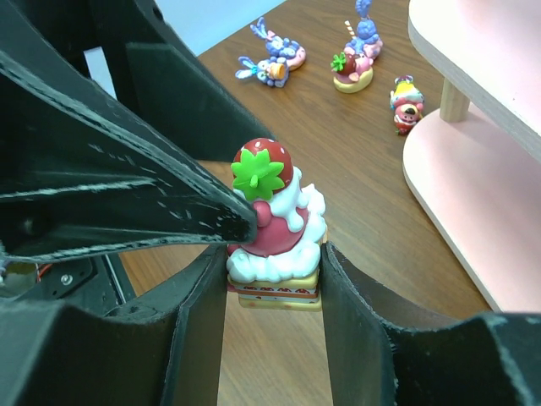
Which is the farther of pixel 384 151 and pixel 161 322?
pixel 384 151

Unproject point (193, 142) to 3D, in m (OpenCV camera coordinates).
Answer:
(-0.040, -0.031, 0.158)

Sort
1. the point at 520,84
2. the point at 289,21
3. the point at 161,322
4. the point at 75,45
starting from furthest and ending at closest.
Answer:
the point at 289,21, the point at 520,84, the point at 75,45, the point at 161,322

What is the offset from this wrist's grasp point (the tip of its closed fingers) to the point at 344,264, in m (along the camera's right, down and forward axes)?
(0.024, 0.001, -0.036)

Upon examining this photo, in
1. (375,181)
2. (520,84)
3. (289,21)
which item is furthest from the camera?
(289,21)

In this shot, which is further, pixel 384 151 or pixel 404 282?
pixel 384 151

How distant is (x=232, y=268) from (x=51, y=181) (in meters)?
0.066

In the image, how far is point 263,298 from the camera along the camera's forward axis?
0.458ft

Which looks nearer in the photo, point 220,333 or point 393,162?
point 220,333

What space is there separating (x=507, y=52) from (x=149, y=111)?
20.9 cm

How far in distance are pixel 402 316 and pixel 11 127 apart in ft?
0.359

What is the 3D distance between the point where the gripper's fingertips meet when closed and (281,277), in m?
0.025

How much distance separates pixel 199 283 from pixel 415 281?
0.286 m

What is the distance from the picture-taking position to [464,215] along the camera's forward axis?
0.323 meters

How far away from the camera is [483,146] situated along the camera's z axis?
0.359 metres

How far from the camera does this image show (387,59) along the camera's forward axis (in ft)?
1.735

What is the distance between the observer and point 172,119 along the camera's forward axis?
0.153 metres

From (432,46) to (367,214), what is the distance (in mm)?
198

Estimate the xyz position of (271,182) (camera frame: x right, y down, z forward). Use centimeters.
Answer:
(-0.2, -0.9, 11.3)

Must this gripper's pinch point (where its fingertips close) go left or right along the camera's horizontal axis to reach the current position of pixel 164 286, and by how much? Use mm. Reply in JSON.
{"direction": "left", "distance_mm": 30}

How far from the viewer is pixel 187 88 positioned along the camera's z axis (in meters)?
0.144

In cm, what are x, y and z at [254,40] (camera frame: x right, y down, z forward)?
(-4.5, -34.1, 67.1)

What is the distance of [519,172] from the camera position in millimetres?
331

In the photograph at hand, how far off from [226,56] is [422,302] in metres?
0.579

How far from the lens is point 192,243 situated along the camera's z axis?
11.3 cm

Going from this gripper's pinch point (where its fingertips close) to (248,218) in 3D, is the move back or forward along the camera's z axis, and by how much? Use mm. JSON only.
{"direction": "back", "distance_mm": 41}

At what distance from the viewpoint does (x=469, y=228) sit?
314 millimetres
